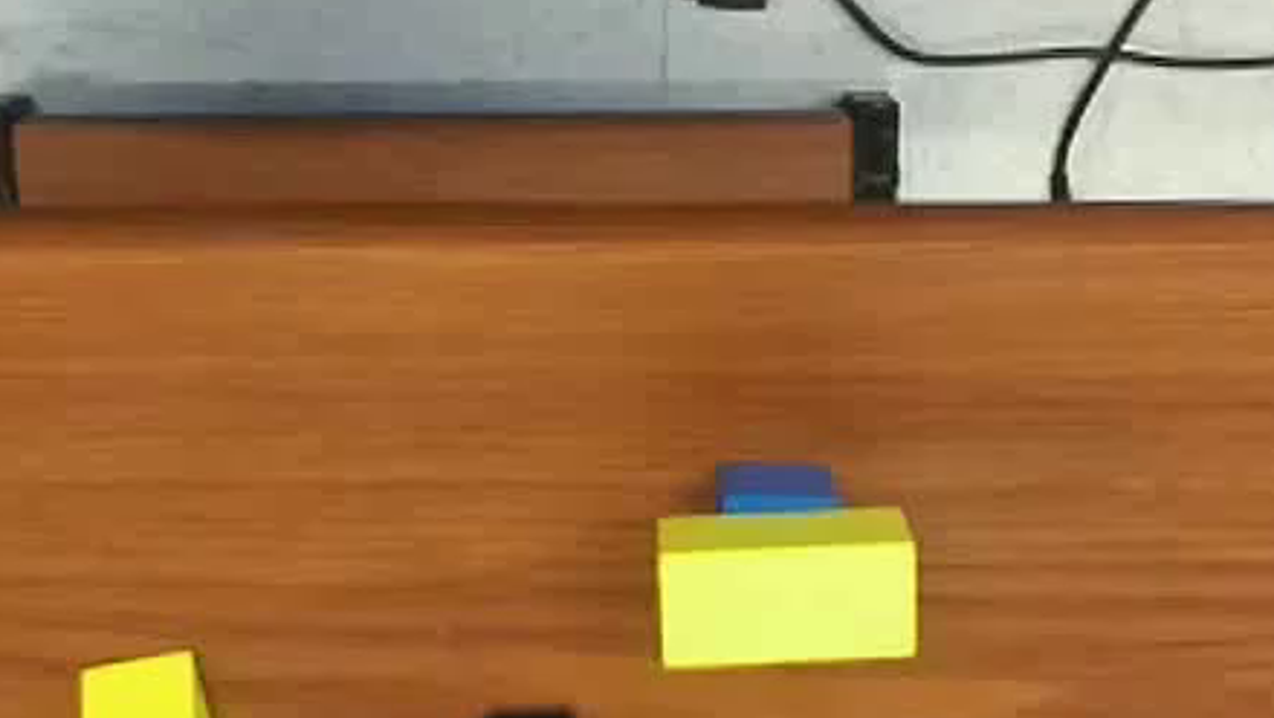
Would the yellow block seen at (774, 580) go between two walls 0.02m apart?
no
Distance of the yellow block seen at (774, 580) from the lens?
Approximately 48.6cm.
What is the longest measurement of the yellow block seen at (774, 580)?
close to 5.9cm
